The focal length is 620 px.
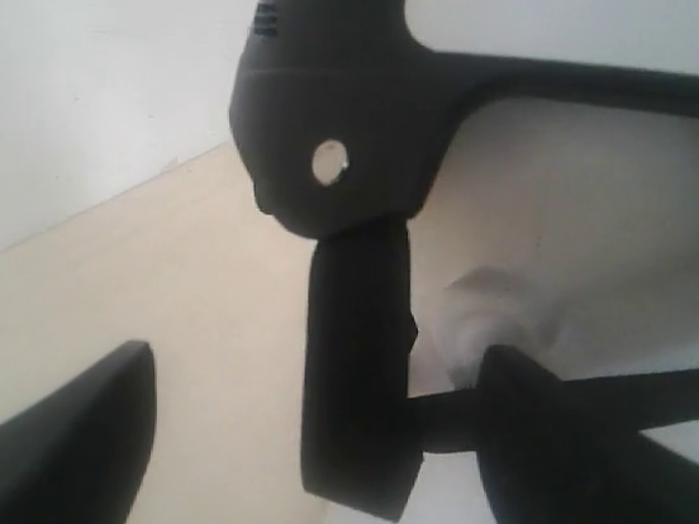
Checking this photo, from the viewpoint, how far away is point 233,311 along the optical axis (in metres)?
0.490

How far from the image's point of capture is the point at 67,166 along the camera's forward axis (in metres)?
0.525

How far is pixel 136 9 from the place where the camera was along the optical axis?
1.633ft

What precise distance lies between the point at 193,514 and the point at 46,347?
0.576 feet

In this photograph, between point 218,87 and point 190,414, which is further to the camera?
point 218,87

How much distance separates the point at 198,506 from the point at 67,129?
319 mm

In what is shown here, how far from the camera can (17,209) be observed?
20.06 inches

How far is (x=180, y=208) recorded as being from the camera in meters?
0.578

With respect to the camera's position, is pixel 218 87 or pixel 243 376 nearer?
pixel 243 376

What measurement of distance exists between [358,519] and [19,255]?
14.01 inches

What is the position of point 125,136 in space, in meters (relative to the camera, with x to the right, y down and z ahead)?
(-0.202, -0.114, 0.556)

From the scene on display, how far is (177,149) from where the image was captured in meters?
0.614

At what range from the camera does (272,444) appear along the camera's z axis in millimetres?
410

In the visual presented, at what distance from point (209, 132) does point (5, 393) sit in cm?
32.1

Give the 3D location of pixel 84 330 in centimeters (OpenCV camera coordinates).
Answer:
(-20.0, 5.2, 46.7)

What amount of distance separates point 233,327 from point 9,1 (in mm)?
277

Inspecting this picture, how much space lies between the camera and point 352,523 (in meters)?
0.371

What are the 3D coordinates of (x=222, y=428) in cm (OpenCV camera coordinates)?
(-8.5, 11.0, 41.6)

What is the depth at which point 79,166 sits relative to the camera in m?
0.534

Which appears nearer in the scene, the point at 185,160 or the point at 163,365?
the point at 163,365

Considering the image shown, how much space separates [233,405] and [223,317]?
8.1cm
